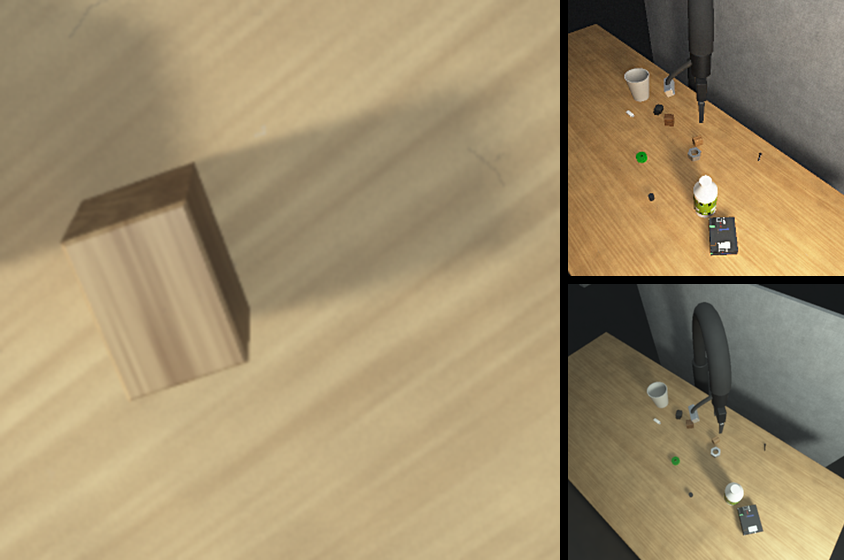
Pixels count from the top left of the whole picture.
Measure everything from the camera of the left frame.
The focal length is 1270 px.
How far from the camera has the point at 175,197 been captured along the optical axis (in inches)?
8.00

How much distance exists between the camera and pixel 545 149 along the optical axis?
0.224 metres

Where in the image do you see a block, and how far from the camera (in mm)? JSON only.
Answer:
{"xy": [160, 282], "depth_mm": 204}

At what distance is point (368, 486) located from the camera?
246 mm

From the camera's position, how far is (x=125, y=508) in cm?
24.7

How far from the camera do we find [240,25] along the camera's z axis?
0.711 ft

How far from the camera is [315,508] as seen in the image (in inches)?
9.73
